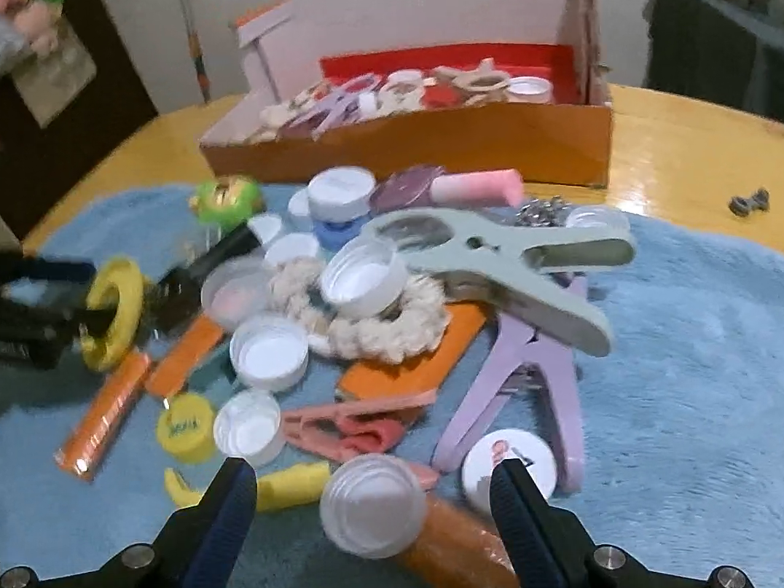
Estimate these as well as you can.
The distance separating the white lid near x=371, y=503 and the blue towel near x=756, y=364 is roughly 16.6 cm.
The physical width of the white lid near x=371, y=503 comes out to 3.0 cm.
